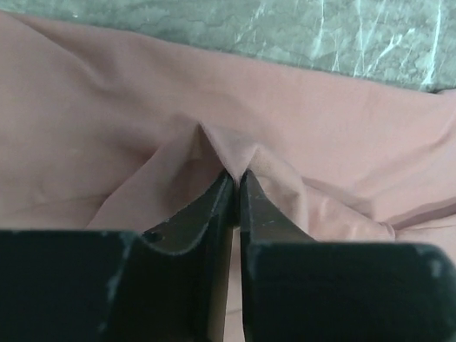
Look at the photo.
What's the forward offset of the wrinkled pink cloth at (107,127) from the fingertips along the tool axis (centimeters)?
Still 1.6 centimeters.
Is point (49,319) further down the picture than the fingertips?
Yes.
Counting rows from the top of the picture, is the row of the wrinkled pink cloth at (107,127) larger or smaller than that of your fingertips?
The row number is smaller for the wrinkled pink cloth at (107,127).
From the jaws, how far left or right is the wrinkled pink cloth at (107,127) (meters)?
It comes to 0.058 meters left.
